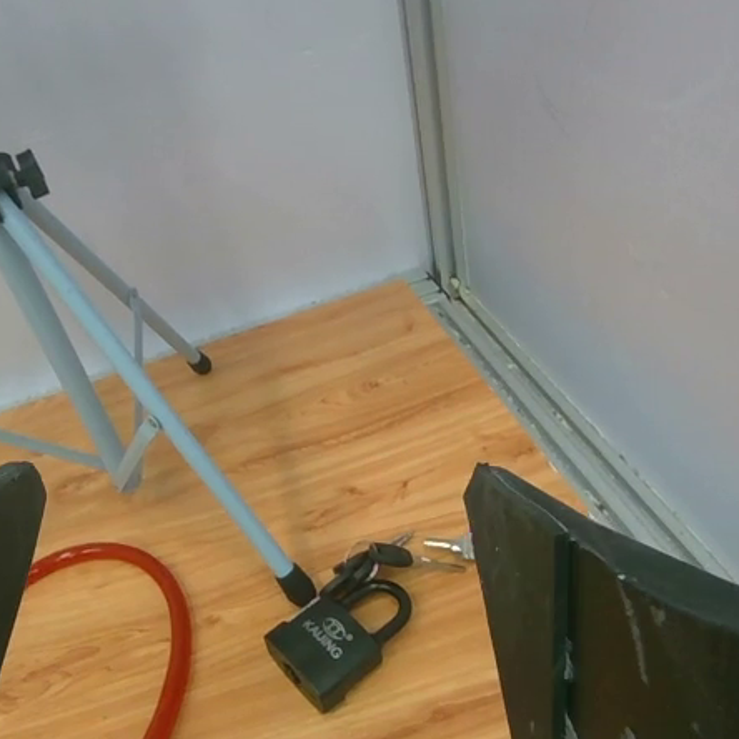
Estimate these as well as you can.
Operator: Is the padlock more than 10 centimetres in width? Write 1 for yes and 0 for no.
Robot: 0
